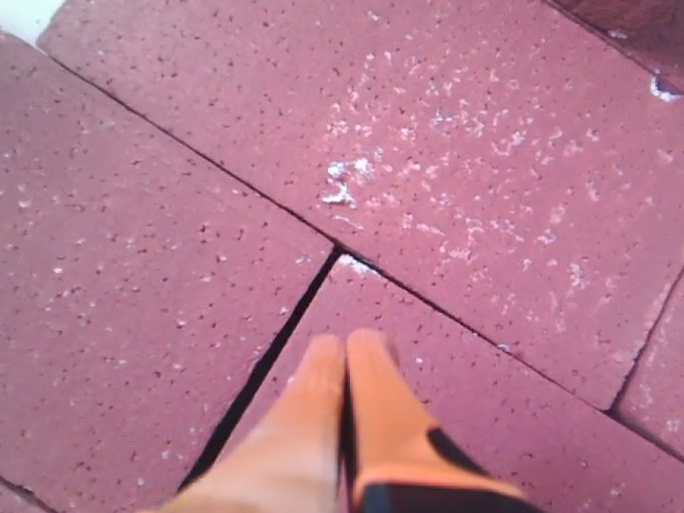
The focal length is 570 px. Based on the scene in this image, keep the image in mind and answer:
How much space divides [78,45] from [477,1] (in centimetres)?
14.3

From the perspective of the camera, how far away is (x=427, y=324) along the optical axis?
202 millimetres

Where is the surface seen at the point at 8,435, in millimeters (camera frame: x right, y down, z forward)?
(-106, 57, 189)

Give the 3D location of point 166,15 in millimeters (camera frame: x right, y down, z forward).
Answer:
(-62, -85, 199)

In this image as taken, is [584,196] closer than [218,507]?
No

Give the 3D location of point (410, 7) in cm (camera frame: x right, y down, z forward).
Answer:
(2.5, -9.2, 20.7)

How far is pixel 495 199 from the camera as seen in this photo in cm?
20.7

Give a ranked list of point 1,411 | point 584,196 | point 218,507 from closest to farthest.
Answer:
point 218,507 → point 1,411 → point 584,196

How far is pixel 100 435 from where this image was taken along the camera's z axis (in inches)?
7.55

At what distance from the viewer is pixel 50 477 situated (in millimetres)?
190

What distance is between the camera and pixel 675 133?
21.4 cm

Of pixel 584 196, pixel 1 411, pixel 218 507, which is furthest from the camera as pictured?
pixel 584 196

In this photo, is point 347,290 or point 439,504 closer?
point 439,504

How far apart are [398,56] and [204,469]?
6.22 inches

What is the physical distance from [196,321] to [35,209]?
6.5 cm

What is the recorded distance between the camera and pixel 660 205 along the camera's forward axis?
0.212 m

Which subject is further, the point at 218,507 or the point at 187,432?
the point at 187,432

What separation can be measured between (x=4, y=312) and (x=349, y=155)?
0.125m

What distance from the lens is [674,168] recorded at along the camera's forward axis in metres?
0.213

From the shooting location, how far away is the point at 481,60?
20.8 centimetres

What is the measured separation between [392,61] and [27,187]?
133 millimetres

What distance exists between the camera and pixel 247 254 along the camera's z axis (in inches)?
7.81

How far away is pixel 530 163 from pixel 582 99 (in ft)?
0.107
